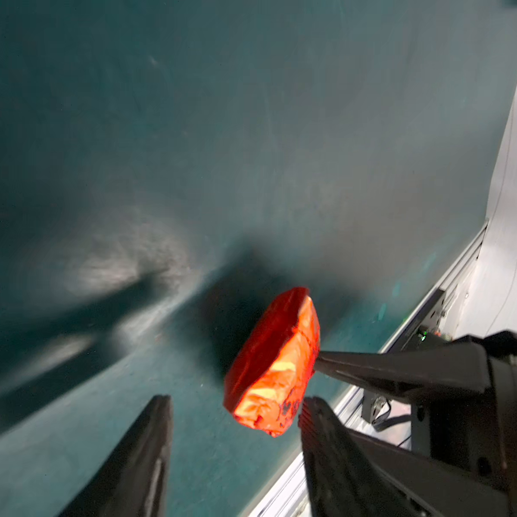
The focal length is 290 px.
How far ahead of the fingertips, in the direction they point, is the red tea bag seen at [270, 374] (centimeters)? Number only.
2.3
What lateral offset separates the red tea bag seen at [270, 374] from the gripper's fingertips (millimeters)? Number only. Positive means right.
13
